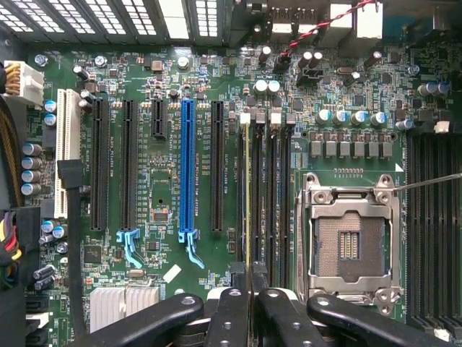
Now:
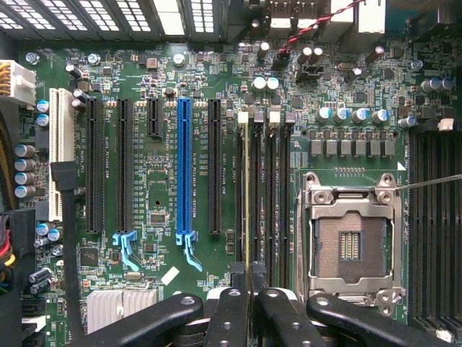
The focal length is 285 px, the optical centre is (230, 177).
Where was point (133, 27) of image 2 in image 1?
[139, 30]
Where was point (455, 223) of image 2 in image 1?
[452, 223]
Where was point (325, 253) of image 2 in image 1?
[325, 252]
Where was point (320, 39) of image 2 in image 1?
[320, 44]
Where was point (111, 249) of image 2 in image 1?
[114, 246]
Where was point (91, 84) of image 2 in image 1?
[97, 85]
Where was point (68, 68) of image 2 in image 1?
[75, 69]
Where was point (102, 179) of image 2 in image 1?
[106, 178]
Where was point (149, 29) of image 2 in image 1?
[154, 32]
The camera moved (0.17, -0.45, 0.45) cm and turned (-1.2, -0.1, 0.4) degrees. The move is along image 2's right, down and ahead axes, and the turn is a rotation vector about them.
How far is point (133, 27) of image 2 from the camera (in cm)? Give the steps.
Match in image 1: (139, 30)
Lens distortion: small
With the camera's turn undone = (139, 30) rotated by (1.2, 0.1, -0.4) degrees = (137, 23)
Shift in x = 137 − 133 = 4 px, too small to triangulate
Depth ≈ 18.0 cm
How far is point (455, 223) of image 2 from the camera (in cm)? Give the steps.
Match in image 1: (452, 223)
Lens distortion: small
With the camera's turn undone = (452, 223) rotated by (1.2, 0.1, -0.4) degrees = (452, 215)
Shift in y = 215 − 223 = -8 px, too small to triangulate
Depth ≈ 20.3 cm
